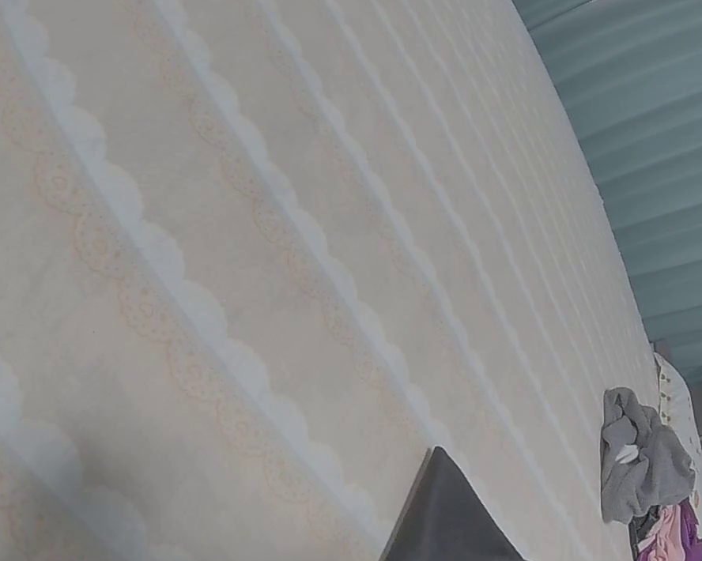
In terms of distance to the camera, between point (x=149, y=167) and point (x=345, y=88) the larger belongs to point (x=345, y=88).
Measured from the camera, point (x=416, y=335) is 253 millimetres away.
Out of point (x=648, y=285) and point (x=476, y=426), the one further from the camera is point (x=648, y=285).
